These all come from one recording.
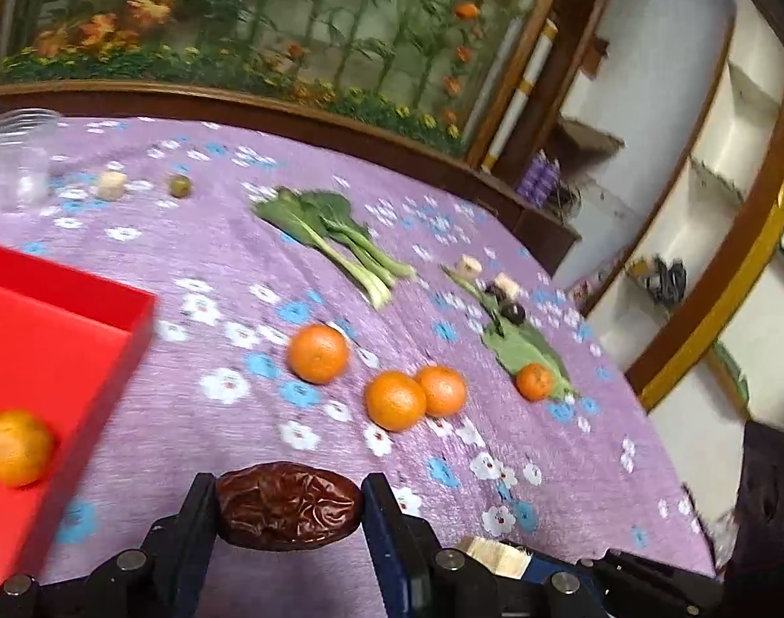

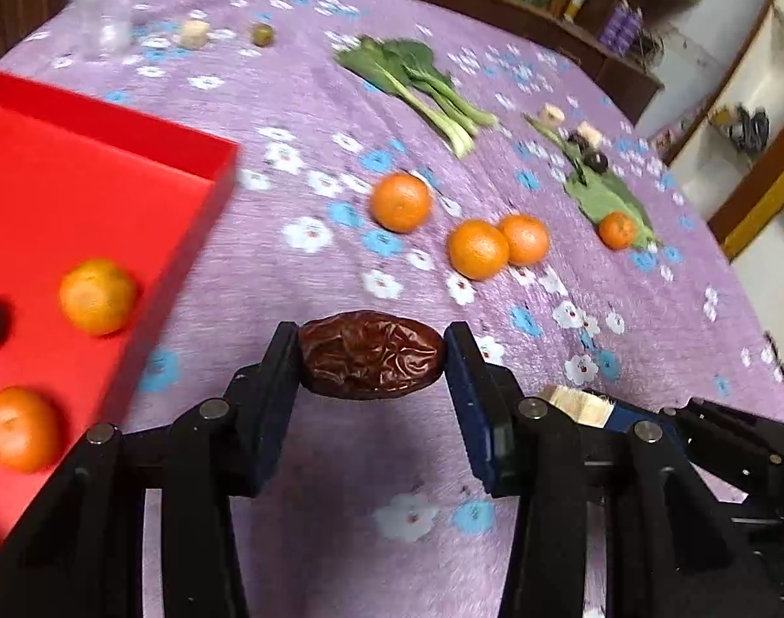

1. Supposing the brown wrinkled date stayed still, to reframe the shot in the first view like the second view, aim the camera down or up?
down
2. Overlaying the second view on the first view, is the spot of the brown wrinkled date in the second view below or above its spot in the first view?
above
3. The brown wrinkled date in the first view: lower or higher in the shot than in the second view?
lower
